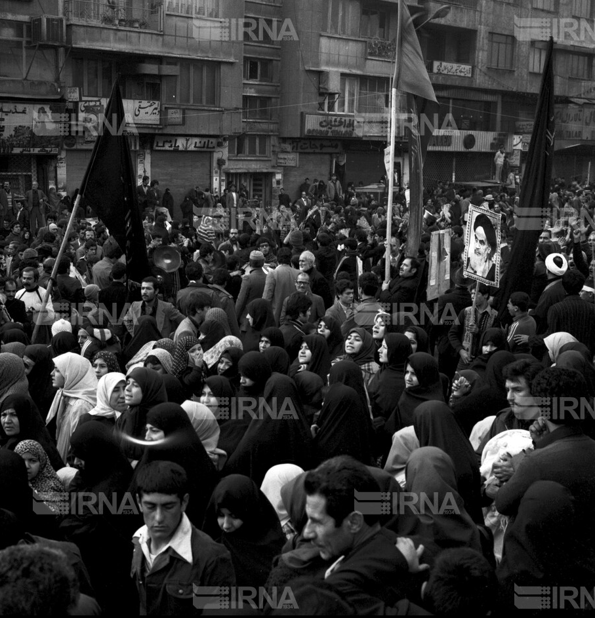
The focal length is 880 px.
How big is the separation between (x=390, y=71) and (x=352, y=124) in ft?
7.97

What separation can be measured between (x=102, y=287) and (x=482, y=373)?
366 cm

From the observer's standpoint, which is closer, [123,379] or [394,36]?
[123,379]

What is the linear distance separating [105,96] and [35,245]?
42.3 ft

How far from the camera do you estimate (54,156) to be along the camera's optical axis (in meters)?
21.3

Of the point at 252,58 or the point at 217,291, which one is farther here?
the point at 252,58

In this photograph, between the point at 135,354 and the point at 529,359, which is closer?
the point at 529,359

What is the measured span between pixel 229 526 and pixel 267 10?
25.7 metres

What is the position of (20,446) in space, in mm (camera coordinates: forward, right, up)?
(3724, -1177, -584)

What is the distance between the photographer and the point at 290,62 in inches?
1079

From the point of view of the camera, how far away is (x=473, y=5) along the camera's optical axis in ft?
108

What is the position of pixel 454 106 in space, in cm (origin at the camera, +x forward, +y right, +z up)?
(3326, 592, 766)

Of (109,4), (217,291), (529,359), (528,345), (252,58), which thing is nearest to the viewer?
(529,359)

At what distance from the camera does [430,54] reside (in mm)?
33199

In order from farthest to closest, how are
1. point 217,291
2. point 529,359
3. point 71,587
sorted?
1. point 217,291
2. point 529,359
3. point 71,587

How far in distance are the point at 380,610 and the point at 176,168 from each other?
23136 millimetres

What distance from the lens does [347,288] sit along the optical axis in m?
7.13

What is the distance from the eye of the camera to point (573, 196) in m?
21.0

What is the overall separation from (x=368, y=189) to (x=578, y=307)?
21728 millimetres

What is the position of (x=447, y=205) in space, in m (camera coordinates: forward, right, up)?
(18.47, 3.14, 2.18)

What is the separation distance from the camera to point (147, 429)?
3.88 meters

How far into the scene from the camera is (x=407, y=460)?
152 inches

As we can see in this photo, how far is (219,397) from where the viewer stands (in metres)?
4.73
